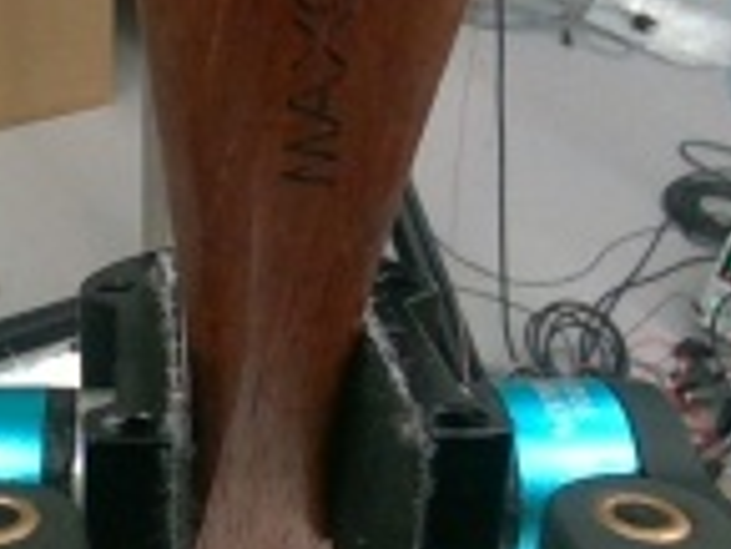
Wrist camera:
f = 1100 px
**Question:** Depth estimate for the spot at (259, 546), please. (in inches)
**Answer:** 3.9 in

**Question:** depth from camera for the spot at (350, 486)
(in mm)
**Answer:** 93 mm

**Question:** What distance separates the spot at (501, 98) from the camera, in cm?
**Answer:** 214.7 cm

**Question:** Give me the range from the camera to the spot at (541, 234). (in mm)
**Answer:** 1851 mm

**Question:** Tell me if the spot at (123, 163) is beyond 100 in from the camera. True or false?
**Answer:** false

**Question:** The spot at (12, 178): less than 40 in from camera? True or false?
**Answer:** false

